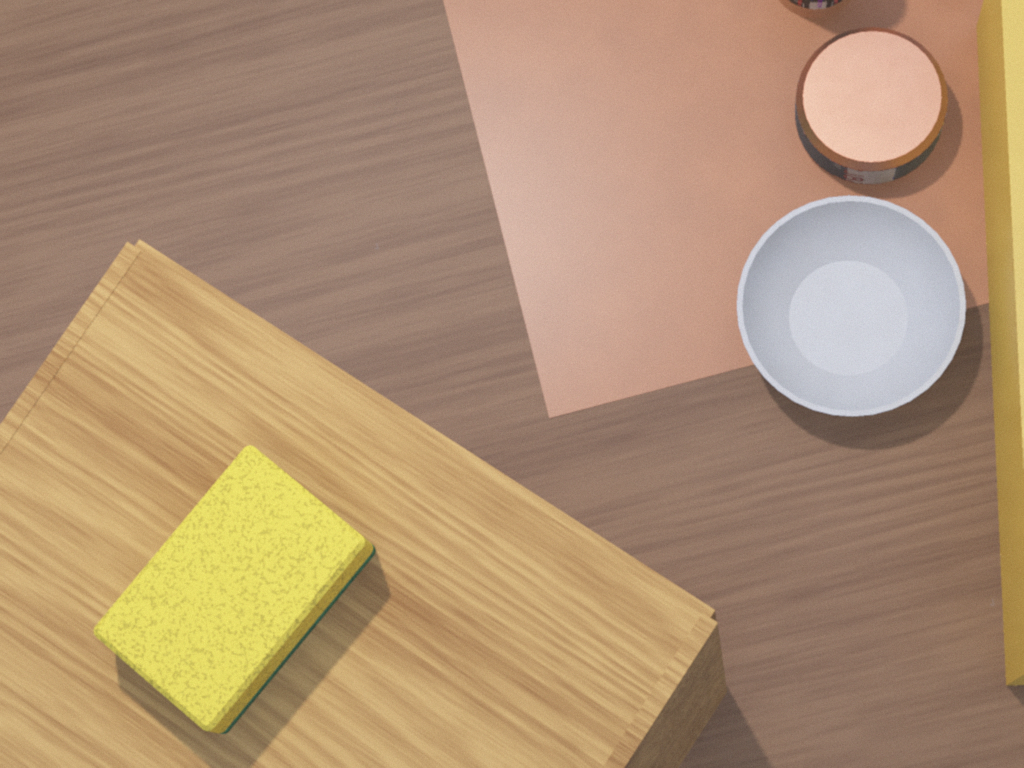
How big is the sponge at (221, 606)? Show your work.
Actual size ≈ 9.3 cm
Edge pixels: (155, 687), (314, 496)
Size in pixels = √((314 − 155)² + (687 − 496)²) = 249 px
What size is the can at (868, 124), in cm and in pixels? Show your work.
Actual size ≈ 8.8 cm
Edge pixels: (863, 183), (878, 28)
Size in pixels = √((878 − 863)² + (183 − 28)²) = 156 px
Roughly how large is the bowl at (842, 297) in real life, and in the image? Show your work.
Actual size ≈ 12.5 cm
Edge pixels: (772, 226), (930, 385)
Size in pixels = √((930 − 772)² + (385 − 226)²) = 224 px
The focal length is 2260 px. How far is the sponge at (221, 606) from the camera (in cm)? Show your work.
Distance from the camera = focal length × actual size / size in pixels = 2260 × 9.3 / 249 = 84.4 cm
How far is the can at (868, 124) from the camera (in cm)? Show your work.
Distance from the camera = focal length × actual size / size in pixels = 2260 × 8.8 / 156 = 127.5 cm
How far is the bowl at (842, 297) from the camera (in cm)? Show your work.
Distance from the camera = focal length × actual size / size in pixels = 2260 × 12.5 / 224 = 126.1 cm
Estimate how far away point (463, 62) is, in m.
1.336
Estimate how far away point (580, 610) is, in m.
0.864
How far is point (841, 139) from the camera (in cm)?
126.7
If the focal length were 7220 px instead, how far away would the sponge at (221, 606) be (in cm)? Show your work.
Distance from the camera = focal length × actual size / size in pixels = 7220 × 9.3 / 249 = 269.7 cm
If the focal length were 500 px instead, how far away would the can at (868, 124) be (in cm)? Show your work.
Distance from the camera = focal length × actual size / size in pixels = 500 × 8.8 / 156 = 28.2 cm
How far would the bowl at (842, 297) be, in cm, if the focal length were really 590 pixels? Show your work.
Distance from the camera = focal length × actual size / size in pixels = 590 × 12.5 / 224 = 32.9 cm
